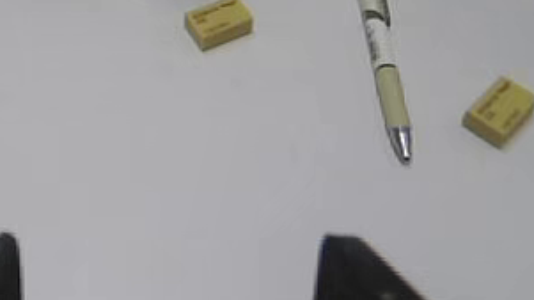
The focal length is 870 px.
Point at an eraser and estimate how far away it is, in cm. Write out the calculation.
Position in the image: (497, 114)
Endpoints: (483, 94), (517, 128)
Size in pixels = √((517 − 483)² + (128 − 94)²) = 48 px
Actual size ≈ 2.2 cm
Distance from the camera = focal length × actual size ÷ size in pixels = 870 × 2.2 ÷ 48 = 39.9 cm
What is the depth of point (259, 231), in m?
0.39
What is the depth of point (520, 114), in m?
0.42
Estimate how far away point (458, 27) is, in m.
0.47
